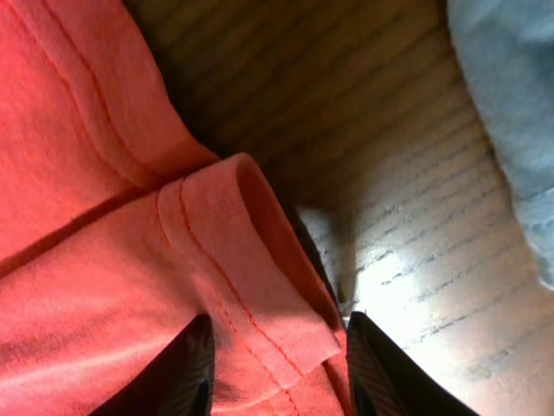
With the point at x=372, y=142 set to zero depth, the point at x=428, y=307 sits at 0.8 inches.
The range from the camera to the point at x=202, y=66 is 2.8 inches.
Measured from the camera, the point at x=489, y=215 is 3.4 inches away.
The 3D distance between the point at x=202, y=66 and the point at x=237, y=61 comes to 0.3 inches.
